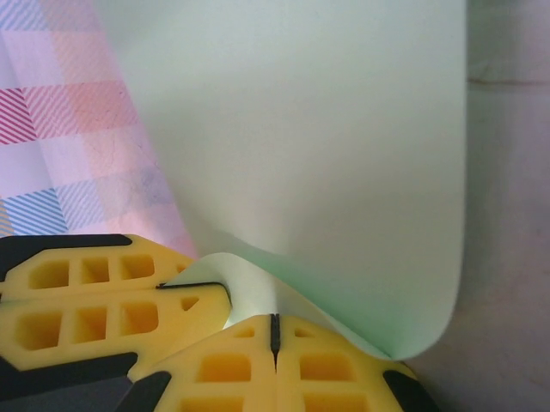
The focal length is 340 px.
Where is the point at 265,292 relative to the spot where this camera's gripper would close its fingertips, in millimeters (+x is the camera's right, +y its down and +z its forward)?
(-3, -11, 3)

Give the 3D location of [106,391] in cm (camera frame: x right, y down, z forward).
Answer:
(-4.0, 4.5, 8.1)

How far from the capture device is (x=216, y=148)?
0.319 feet

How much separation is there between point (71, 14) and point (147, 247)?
0.144m

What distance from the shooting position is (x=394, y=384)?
5.7cm

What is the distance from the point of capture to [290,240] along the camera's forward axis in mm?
82

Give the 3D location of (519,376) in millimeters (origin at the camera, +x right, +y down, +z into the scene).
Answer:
(36, 24, 48)

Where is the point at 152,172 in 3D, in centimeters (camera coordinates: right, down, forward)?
(-5.2, -1.5, 14.8)

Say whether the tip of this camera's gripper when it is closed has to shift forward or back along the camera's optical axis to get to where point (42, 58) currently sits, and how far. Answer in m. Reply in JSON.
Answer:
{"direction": "forward", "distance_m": 0.190}

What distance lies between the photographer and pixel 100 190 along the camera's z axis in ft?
0.818

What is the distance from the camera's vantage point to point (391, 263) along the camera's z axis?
0.060m

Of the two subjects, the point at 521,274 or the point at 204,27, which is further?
the point at 204,27

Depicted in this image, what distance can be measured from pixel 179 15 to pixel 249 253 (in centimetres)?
6.9

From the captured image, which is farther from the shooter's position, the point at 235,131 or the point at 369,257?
the point at 235,131

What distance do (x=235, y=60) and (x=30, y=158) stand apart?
2.094 feet

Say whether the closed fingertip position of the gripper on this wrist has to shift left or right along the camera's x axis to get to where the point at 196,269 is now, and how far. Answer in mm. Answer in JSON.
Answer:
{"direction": "left", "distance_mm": 25}

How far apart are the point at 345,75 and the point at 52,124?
386mm

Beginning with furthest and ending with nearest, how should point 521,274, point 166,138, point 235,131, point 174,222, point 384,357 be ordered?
point 174,222
point 166,138
point 235,131
point 384,357
point 521,274

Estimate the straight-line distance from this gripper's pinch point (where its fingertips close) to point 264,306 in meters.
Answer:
0.009

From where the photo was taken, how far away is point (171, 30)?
97 mm

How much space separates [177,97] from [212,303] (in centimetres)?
6.6

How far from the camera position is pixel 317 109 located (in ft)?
0.208

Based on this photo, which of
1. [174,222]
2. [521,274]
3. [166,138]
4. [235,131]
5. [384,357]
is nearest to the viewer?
[521,274]

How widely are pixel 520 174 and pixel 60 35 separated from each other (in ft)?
0.837

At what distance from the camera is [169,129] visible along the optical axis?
11.8cm

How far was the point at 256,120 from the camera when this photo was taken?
0.079 m

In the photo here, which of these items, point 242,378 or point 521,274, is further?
point 242,378
